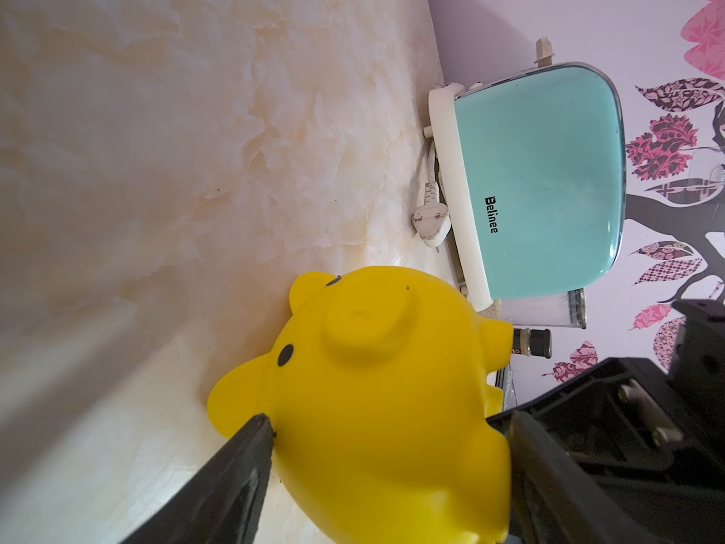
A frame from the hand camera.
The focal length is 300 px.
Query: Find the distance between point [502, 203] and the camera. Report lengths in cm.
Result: 34.8 centimeters
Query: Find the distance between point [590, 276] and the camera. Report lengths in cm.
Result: 36.1 centimeters
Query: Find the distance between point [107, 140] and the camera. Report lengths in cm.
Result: 10.3 centimeters
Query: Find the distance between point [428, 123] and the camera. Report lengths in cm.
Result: 36.8 centimeters
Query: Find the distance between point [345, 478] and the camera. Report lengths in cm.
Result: 8.7 centimeters
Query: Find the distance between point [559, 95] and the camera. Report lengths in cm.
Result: 29.3 centimeters
